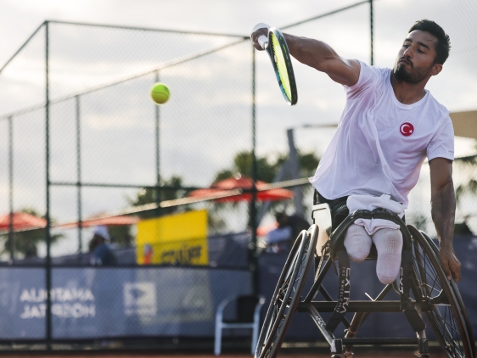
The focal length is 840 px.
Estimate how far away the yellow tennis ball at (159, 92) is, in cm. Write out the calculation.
Endpoints: (160, 82), (160, 104)
Physical span ≈ 26.9 cm
Span in pixels = 104 - 82 = 22 px
Distance = focal length * physical span / span in pixels = 840 * 26.9 / 22 = 1027.1 cm
